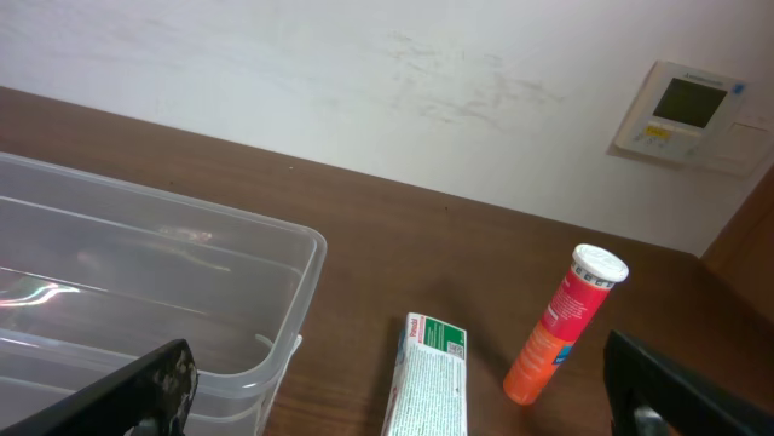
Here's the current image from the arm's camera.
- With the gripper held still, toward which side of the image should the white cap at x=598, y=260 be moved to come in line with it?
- Left
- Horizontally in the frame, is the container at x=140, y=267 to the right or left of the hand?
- Left
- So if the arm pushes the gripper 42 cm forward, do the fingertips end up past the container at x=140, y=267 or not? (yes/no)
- Yes
